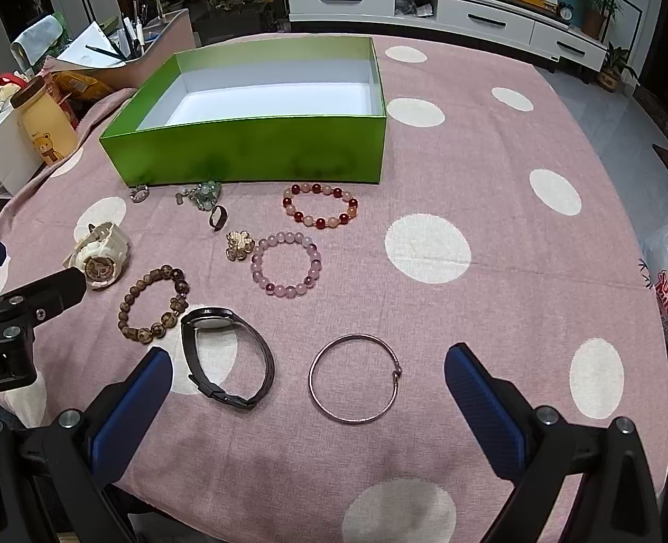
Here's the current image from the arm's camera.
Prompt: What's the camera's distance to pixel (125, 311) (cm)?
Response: About 22.8 centimetres

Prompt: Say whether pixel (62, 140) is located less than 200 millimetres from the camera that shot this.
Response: Nope

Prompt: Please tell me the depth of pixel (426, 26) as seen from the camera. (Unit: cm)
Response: About 140.1 centimetres

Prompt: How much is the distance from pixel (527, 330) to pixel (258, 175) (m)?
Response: About 0.270 metres

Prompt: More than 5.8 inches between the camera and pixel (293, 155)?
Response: Yep

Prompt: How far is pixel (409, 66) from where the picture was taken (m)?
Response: About 0.432 metres

